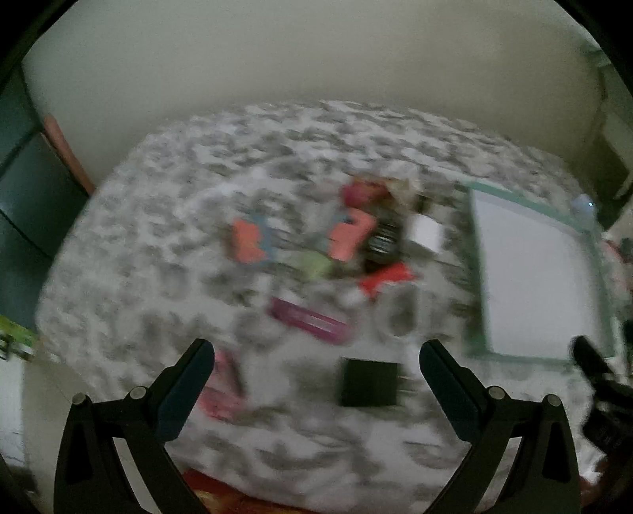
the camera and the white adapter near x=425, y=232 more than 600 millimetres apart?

nope

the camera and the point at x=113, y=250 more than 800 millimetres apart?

nope

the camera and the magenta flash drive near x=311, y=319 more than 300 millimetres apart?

nope

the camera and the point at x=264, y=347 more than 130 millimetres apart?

yep

